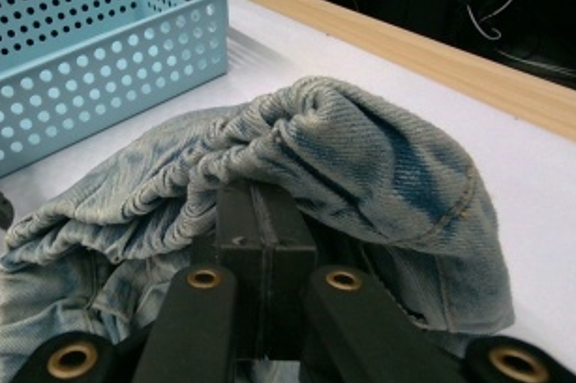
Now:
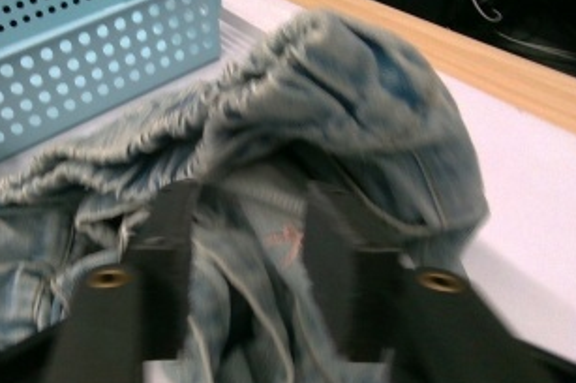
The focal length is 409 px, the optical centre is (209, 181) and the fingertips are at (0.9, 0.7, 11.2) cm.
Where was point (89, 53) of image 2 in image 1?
[103, 67]
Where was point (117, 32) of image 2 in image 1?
[130, 48]
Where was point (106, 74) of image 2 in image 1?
[118, 87]
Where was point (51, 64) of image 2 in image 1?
[68, 78]
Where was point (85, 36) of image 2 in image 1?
[100, 52]
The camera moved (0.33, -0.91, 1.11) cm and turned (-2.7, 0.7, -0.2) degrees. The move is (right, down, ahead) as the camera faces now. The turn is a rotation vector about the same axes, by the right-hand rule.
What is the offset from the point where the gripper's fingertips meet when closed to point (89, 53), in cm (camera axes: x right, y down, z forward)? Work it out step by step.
Match in image 1: (103, 67)
Lens distortion: small
With the camera's turn undone = (103, 67) rotated by (2.7, -0.7, 0.2) degrees = (97, 45)
Parallax in x = 97 - 89 = 8 px, too small to triangulate
Depth by eye ~ 31.1 cm
Right of the camera = (x - centre x) * depth / focal length = (89 - 209) * 31.1 / 409 = -9.1 cm
Down from the camera = (y - centre y) * depth / focal length = (53 - 181) * 31.1 / 409 = -9.7 cm
From the fingertips = (right, down, depth) - fingertips = (-9.1, -9.7, 31.1) - (0.9, 0.7, 11.2) = (-10.0, -10.4, 19.9) cm
Is that point where the fingertips would close? no
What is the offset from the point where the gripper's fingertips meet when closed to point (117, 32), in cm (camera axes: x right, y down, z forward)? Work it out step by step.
Match in image 1: (130, 48)
Lens distortion: small
With the camera's turn undone = (130, 48) rotated by (2.7, -0.7, 0.2) degrees = (124, 26)
Parallax in x = 124 - 117 = 7 px, too small to triangulate
Depth by eye ~ 31.4 cm
Right of the camera = (x - centre x) * depth / focal length = (117 - 209) * 31.4 / 409 = -7.1 cm
Down from the camera = (y - centre y) * depth / focal length = (32 - 181) * 31.4 / 409 = -11.4 cm
From the fingertips = (right, down, depth) - fingertips = (-7.1, -11.4, 31.4) - (0.9, 0.7, 11.2) = (-8.0, -12.1, 20.2) cm
Is that point where the fingertips would close? no
